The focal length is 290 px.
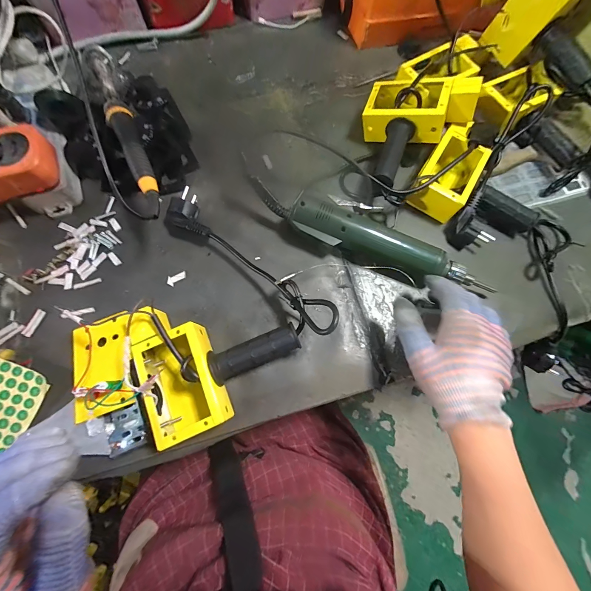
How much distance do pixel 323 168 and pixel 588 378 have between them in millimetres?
1306

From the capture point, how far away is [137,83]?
402 millimetres

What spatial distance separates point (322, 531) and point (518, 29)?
2.215ft

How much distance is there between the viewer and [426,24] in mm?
442

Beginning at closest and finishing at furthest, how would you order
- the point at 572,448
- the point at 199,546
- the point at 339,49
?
1. the point at 199,546
2. the point at 339,49
3. the point at 572,448

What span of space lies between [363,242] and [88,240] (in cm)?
32.4

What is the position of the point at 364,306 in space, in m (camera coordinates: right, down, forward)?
(0.080, 0.013, 0.338)

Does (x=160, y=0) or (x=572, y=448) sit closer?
(x=160, y=0)

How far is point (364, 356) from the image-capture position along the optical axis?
323 millimetres

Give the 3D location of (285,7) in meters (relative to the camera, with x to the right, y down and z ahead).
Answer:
(-0.016, -0.459, 0.461)

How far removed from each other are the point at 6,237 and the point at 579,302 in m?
0.699

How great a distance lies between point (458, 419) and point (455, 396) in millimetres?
17

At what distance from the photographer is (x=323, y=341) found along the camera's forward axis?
1.073ft

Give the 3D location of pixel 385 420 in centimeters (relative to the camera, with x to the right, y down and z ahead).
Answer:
(32.3, 44.6, 103.5)

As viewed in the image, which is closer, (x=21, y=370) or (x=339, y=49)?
(x=21, y=370)

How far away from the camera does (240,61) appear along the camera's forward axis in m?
0.439

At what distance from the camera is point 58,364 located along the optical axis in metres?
0.322

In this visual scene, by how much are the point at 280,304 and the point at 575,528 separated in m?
1.369

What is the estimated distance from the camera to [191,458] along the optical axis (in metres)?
0.421

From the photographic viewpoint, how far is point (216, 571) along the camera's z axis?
0.280 metres

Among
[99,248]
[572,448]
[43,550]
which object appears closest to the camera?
[43,550]

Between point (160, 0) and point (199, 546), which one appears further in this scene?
point (160, 0)

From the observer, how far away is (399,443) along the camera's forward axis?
101.5 centimetres
